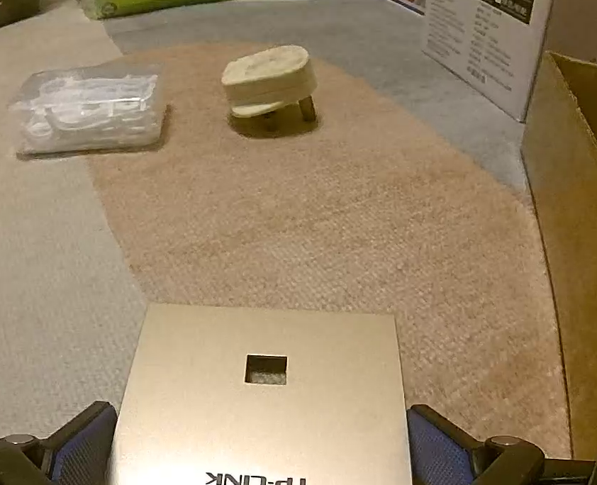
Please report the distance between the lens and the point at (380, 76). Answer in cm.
The point at (380, 76) sits about 35.9 centimetres away.
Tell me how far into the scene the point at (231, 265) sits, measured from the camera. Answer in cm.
That's 20.6 centimetres.
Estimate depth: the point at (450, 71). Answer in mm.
Close to 381 millimetres.
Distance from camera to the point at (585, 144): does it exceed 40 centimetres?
nope
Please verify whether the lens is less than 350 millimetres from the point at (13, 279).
yep
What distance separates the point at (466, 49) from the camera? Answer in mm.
The depth is 356 millimetres.
